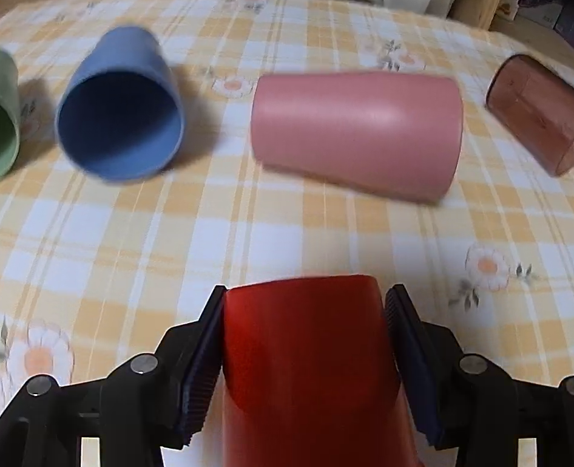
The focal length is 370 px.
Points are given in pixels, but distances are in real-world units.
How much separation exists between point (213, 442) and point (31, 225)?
0.494 feet

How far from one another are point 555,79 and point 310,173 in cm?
21.8

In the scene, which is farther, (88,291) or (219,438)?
(88,291)

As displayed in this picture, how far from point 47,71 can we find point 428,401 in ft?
1.18

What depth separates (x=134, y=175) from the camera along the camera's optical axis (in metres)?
0.20

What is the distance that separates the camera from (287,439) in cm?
8.4

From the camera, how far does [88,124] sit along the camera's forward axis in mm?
193

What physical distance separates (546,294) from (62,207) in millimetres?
286

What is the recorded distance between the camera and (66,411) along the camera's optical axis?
0.223ft

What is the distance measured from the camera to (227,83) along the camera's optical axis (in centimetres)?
26.5

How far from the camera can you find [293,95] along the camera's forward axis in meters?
0.18

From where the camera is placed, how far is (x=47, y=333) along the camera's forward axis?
146 millimetres

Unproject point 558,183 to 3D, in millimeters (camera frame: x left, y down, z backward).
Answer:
(-217, -35, -241)

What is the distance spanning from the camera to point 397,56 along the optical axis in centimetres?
32.3

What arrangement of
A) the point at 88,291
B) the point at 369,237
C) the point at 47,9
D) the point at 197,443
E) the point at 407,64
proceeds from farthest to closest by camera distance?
the point at 47,9 → the point at 407,64 → the point at 369,237 → the point at 88,291 → the point at 197,443

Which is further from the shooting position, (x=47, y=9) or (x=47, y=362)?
(x=47, y=9)

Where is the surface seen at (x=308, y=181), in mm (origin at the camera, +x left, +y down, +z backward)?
(-12, -30, -215)

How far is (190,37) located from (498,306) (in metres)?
0.33

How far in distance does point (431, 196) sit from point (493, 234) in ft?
0.19

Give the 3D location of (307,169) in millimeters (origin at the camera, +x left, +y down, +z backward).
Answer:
(-11, -34, -196)

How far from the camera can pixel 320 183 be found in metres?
0.21

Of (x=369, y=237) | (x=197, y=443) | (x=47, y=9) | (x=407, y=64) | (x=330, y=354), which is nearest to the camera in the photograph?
(x=330, y=354)

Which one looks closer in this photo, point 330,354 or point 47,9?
point 330,354
